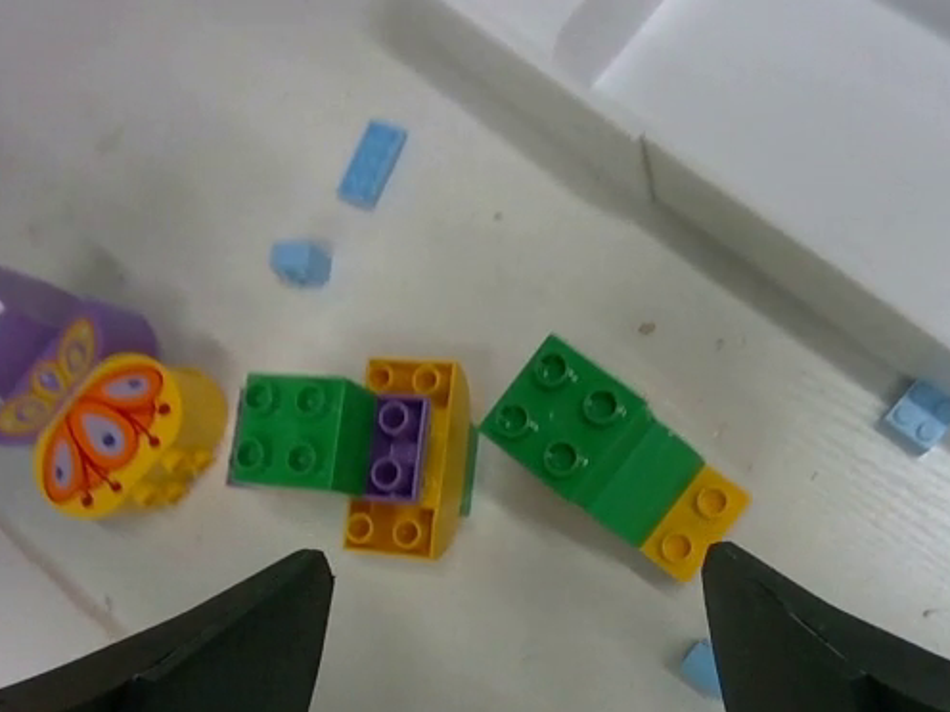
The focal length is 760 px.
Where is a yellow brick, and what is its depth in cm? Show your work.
Pixel: (711, 502)
Edges: (662, 568), (728, 481)
Size in pixels = sqrt((728 - 662)^2 + (568 - 481)^2) = 109 px
Physical size ≈ 3.1 cm
Depth = focal length * physical size / size in pixels = 760 * 3.1 / 109 = 21.6 cm
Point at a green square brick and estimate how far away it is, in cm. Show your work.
Pixel: (659, 469)
Edges: (611, 529), (682, 441)
Size in pixels = sqrt((682 - 611)^2 + (529 - 441)^2) = 113 px
Physical size ≈ 3.0 cm
Depth = focal length * physical size / size in pixels = 760 * 3.0 / 113 = 20.2 cm
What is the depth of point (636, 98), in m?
0.263
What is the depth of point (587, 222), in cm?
26.5
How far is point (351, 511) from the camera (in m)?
0.240
